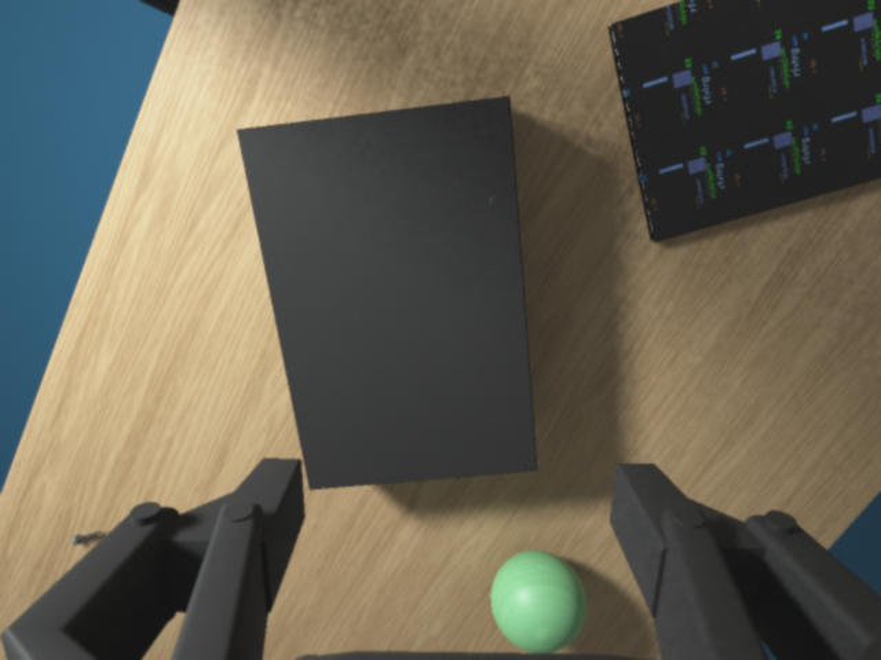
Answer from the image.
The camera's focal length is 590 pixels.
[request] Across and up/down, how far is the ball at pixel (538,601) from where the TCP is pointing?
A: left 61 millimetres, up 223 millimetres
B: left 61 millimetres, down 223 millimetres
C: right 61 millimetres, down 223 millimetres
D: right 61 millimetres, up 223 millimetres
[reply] C
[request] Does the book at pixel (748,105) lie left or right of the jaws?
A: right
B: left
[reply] A
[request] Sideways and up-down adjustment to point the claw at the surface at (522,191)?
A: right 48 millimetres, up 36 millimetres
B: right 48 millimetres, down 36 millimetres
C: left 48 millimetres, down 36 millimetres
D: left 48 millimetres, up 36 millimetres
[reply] A
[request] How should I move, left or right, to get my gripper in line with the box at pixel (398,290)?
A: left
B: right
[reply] A
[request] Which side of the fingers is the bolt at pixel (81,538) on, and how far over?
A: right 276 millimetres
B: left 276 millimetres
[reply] B
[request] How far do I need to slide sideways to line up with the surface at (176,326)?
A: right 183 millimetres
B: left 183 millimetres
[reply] B
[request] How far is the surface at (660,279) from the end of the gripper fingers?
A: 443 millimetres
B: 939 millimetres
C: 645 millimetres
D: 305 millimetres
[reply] D
